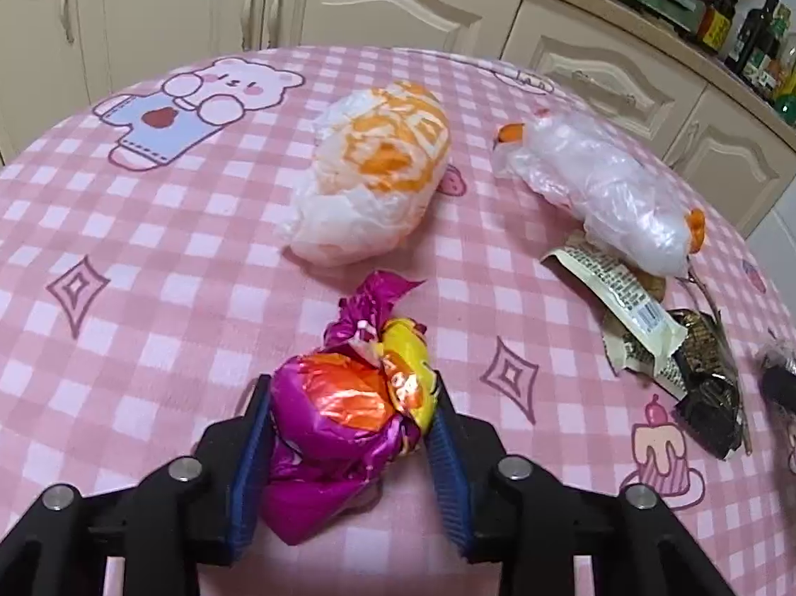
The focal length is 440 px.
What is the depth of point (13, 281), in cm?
13.3
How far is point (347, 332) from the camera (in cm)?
11.9
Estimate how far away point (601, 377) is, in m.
0.152
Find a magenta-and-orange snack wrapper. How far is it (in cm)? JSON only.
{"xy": [340, 421], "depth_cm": 9.8}
